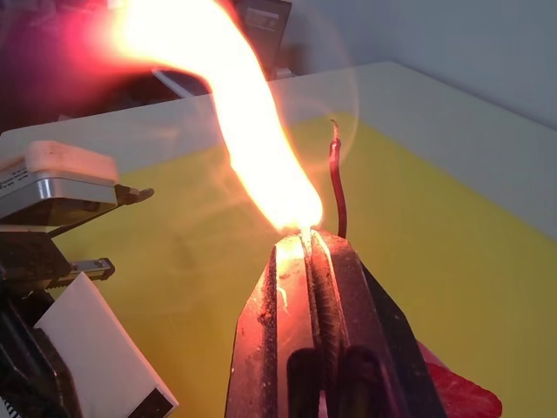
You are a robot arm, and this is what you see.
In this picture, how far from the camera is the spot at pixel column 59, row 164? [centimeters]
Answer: Around 14.0 cm.
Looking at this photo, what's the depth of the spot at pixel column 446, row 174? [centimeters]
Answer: It's roughly 41.2 cm from the lens.
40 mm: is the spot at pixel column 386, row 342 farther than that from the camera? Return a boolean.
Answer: true
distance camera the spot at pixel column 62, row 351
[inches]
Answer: The spot at pixel column 62, row 351 sits about 4.9 in away.
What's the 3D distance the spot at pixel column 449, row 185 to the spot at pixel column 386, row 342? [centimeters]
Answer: I get 38.1 cm.
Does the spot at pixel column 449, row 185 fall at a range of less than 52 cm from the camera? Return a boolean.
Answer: true
